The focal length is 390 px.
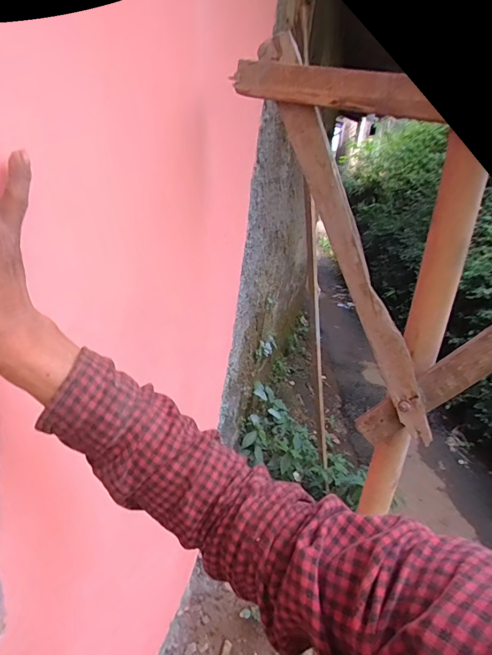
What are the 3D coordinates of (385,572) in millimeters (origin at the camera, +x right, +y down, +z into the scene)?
(75, 132, 210)

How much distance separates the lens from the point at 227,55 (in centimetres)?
54.3

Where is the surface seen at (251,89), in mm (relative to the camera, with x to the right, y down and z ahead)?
(7, -337, 550)

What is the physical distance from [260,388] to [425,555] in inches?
71.34

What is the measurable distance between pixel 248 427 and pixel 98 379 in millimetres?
1667

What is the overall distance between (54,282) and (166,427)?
62.6 cm

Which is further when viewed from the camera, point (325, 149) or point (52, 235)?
point (52, 235)

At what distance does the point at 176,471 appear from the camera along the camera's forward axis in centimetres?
29.4

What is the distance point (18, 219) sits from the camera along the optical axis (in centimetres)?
28.1

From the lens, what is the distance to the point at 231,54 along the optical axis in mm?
542

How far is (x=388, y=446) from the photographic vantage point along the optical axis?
2.202 ft

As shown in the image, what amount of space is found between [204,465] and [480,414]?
2709mm

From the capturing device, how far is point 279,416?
1.963 meters

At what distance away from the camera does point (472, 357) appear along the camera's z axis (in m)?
0.564

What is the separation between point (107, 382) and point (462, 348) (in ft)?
1.662

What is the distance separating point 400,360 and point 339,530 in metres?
0.405

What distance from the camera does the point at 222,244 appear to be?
88.9 cm

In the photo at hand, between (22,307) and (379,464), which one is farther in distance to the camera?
(379,464)

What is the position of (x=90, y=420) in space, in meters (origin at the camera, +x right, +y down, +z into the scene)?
(-0.109, 0.065, 0.270)

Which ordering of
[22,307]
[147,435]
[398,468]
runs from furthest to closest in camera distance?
[398,468]
[147,435]
[22,307]

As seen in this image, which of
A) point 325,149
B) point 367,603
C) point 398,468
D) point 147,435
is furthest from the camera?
point 398,468

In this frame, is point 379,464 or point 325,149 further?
point 379,464

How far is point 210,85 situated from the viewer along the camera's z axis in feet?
1.870
